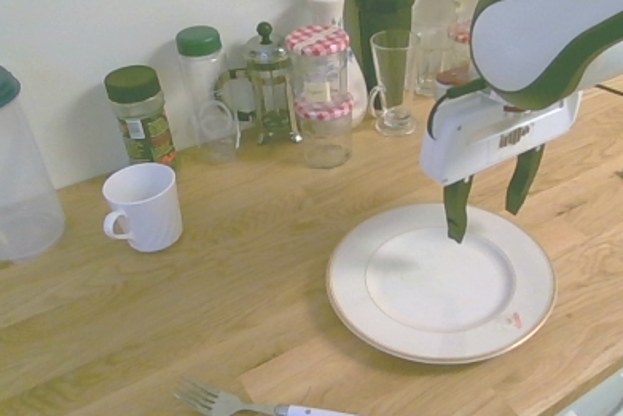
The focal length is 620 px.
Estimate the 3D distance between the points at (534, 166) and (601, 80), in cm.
24.4
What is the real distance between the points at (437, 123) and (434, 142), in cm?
2.0
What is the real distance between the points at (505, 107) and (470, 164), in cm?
6.4
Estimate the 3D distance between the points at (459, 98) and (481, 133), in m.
0.045
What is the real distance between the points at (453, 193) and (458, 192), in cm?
1.1
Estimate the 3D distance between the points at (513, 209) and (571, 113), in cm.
12.9
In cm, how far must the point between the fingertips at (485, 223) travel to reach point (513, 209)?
4.1
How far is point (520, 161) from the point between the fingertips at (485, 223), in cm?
8.1
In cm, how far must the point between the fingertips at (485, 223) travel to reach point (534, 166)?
8.5
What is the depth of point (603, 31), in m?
0.385
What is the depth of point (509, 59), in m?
0.430
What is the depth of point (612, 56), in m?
0.439
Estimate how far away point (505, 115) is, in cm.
59.8
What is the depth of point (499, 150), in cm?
62.6
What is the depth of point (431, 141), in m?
0.583
